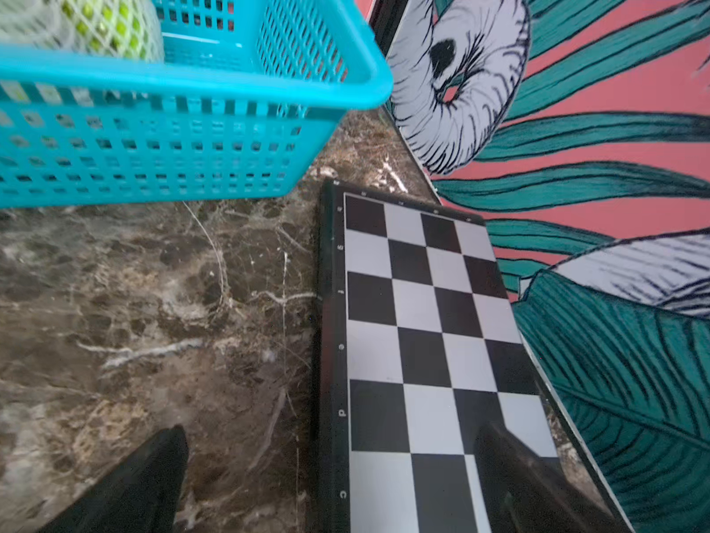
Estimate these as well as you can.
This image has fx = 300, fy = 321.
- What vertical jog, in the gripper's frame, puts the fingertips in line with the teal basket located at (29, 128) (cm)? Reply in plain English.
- In the tool frame, the vertical correction needed to align with the teal basket located at (29, 128) is 8 centimetres up.
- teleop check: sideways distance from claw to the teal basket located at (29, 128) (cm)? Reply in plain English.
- To be in line with the teal basket located at (29, 128), the fingertips should slide 13 centimetres left.
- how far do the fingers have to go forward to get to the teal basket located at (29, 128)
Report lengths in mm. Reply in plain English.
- The forward distance from the fingertips along the tool axis to the teal basket located at (29, 128) is 79 millimetres.
